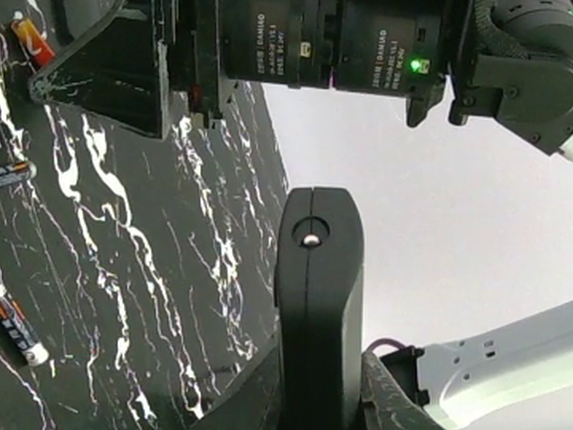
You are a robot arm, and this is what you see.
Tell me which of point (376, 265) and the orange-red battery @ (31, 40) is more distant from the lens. point (376, 265)
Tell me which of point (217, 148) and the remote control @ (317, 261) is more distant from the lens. point (217, 148)
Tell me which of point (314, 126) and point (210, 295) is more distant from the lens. point (314, 126)
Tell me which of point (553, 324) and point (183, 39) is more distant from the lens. point (553, 324)
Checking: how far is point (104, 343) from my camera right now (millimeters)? approximately 356mm
